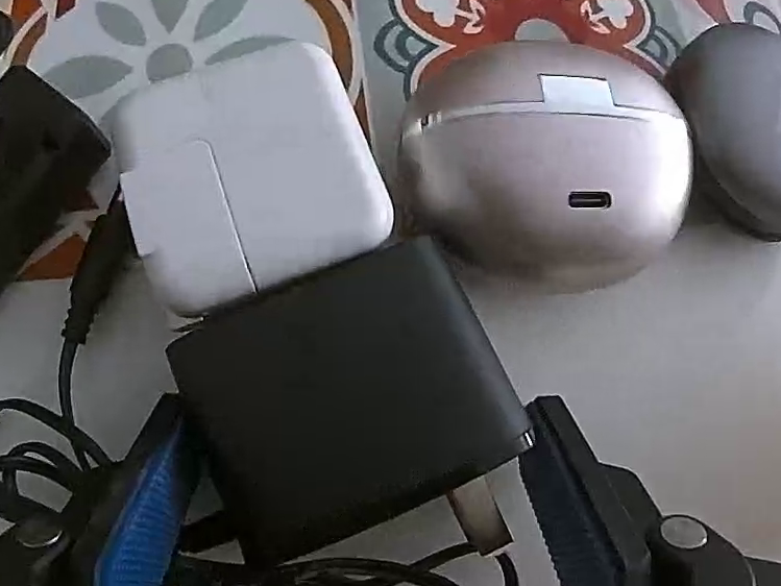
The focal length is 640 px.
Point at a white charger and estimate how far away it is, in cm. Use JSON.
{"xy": [253, 185], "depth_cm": 10.7}
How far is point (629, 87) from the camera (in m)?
0.12
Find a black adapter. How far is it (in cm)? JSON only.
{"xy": [346, 396], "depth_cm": 10.1}
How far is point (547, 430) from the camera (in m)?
0.10
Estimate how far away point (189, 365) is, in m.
0.10
